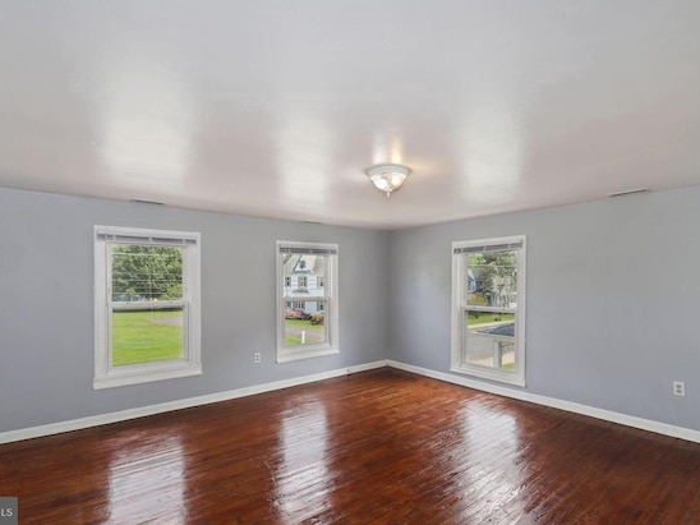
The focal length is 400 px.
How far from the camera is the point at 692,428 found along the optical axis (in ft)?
11.8

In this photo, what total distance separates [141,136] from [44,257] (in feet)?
7.59

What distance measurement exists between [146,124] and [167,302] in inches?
112

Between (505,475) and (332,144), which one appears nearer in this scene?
(332,144)

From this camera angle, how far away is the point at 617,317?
4.04 metres

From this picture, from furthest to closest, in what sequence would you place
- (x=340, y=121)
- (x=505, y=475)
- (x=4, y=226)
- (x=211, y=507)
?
1. (x=4, y=226)
2. (x=505, y=475)
3. (x=211, y=507)
4. (x=340, y=121)

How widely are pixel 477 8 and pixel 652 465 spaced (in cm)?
359

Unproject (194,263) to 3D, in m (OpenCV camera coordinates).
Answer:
(-1.80, 0.01, 4.57)

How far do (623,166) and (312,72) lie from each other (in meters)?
2.53

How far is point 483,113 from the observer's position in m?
1.95

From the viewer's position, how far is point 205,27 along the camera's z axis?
1262 mm

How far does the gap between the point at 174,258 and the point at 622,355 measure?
15.8 feet

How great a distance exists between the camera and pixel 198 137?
224 cm

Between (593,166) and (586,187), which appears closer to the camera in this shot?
(593,166)

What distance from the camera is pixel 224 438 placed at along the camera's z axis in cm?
359

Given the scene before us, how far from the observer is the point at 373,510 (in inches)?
98.2

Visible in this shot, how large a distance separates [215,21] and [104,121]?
116 cm

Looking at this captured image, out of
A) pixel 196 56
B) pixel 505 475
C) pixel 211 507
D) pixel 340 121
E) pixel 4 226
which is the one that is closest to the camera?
pixel 196 56

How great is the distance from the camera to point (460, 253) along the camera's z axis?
5498mm

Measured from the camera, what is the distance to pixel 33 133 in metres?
2.17

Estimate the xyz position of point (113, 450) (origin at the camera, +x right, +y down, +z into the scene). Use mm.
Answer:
(-2012, 1591, 3328)

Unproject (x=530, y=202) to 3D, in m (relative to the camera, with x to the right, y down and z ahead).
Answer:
(1.89, -0.63, 4.23)
